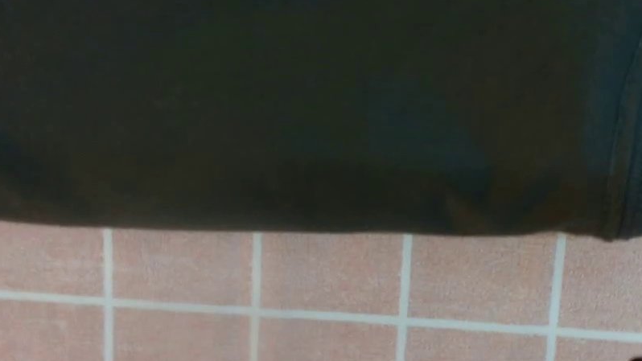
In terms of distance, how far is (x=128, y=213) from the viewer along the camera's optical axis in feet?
0.773

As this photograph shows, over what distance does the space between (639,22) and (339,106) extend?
9.0 cm

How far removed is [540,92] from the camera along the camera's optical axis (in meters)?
0.210

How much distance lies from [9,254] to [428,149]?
13.8 centimetres

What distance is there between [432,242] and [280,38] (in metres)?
0.077

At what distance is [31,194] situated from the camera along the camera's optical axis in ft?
0.779

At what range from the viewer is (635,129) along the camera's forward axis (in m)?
0.206

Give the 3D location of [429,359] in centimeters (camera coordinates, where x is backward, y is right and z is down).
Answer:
(-22.8, 3.4, 5.7)

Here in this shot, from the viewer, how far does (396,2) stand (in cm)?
21.6

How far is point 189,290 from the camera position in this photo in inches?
9.34

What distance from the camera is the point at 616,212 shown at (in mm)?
209

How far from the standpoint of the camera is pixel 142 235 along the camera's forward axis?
238 millimetres

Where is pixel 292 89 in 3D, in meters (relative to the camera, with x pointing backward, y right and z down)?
(-0.223, -0.008, -0.027)

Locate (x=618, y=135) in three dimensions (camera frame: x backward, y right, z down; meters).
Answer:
(-0.207, 0.087, -0.013)

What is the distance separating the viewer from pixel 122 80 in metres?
0.230

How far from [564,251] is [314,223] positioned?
78mm

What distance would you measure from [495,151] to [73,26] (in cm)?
13.1

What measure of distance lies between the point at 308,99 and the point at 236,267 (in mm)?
58
